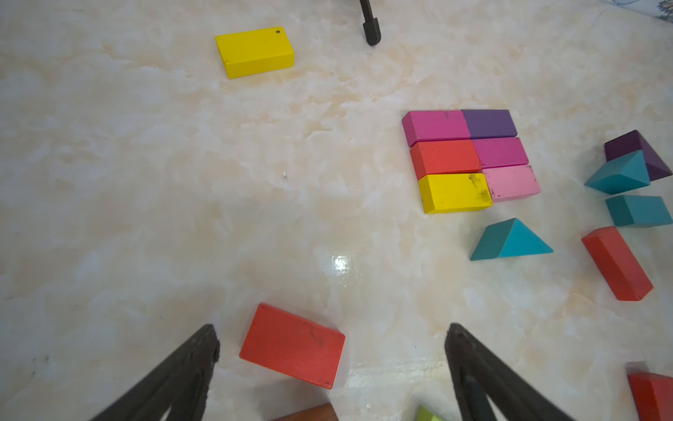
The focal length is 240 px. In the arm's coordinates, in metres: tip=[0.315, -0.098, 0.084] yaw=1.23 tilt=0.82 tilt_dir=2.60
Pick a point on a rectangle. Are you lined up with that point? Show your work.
Rectangle: at (288, 344)
Going straight down, the gripper lands at: (312, 321)
Offset right in the picture ~ -0.015 m
Offset up in the picture ~ -0.012 m
Picture right, in the arm's axes = (cos(yaw), sin(yaw)) = (cos(1.23), sin(1.23)) = (0.334, 0.942)
Picture up, in the arm's axes = (-sin(yaw), cos(yaw)) = (-0.942, 0.334)
Move = offset right * picture right + offset up * picture up = -0.015 * (0.334, 0.942) + (-0.012) * (-0.942, 0.334) = (0.006, -0.018) m
New position = tip + move = (0.315, -0.098) + (0.006, -0.018) = (0.321, -0.116) m
Length of the move = sqrt(0.006**2 + (-0.018)**2) = 0.019 m
Lined up (within 0.02 m)? 0.019 < 0.02, so yes
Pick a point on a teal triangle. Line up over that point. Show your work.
Teal triangle: at (524, 243)
Going straight down, the gripper lands at: (312, 321)
Offset right in the picture ~ 0.164 m
Offset up in the picture ~ 0.051 m
Picture right, in the arm's axes = (cos(yaw), sin(yaw)) = (cos(1.23), sin(1.23)) = (0.334, 0.942)
Picture up, in the arm's axes = (-sin(yaw), cos(yaw)) = (-0.942, 0.334)
Move = offset right * picture right + offset up * picture up = 0.164 * (0.334, 0.942) + 0.051 * (-0.942, 0.334) = (0.007, 0.172) m
New position = tip + move = (0.315, -0.098) + (0.007, 0.172) = (0.322, 0.074) m
Length of the move = sqrt(0.007**2 + 0.172**2) = 0.172 m
Already lined up (within 0.02 m)? 0.172 >= 0.02, so no
